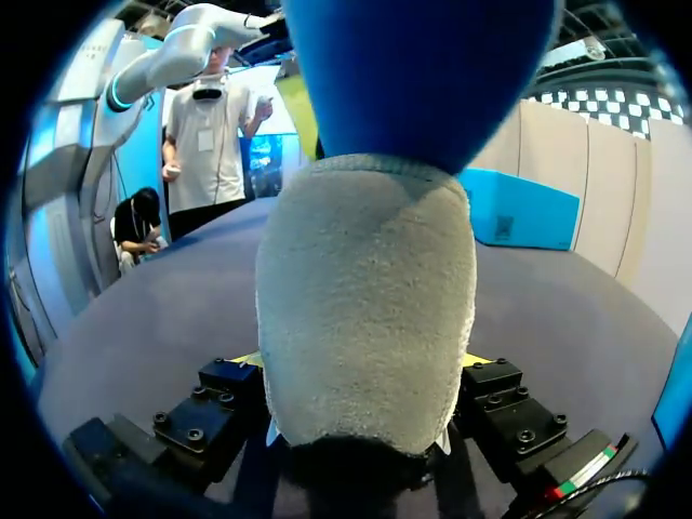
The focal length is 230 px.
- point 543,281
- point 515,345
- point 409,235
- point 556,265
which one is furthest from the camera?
point 556,265

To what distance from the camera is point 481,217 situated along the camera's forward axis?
15.54 inches

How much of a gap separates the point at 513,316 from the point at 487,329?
4.5 cm

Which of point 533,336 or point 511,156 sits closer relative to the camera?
point 533,336

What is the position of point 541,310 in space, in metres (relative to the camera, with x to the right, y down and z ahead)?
(0.201, 0.050, 0.194)

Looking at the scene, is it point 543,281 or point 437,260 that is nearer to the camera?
point 437,260

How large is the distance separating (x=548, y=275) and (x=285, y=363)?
0.389 metres

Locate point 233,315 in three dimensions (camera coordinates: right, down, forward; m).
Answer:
(-0.117, 0.045, 0.182)

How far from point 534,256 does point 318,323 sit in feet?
1.493

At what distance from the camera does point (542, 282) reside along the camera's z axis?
0.252 meters

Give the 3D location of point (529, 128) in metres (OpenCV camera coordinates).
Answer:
(1.645, -1.354, 1.467)

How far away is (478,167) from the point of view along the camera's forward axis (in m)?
1.663

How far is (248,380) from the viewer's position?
0.069 metres

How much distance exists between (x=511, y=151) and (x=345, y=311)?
7.876 feet

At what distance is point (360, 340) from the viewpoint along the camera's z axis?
47 mm

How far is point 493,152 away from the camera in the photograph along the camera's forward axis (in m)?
1.596

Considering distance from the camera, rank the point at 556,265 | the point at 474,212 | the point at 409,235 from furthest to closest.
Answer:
1. the point at 474,212
2. the point at 556,265
3. the point at 409,235

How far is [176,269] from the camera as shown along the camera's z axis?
257mm

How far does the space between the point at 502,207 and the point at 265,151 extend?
2.151 m

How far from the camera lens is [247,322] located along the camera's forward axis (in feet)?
0.574

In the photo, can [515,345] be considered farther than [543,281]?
No

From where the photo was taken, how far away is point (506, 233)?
37.5cm

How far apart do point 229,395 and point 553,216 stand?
1.890 feet
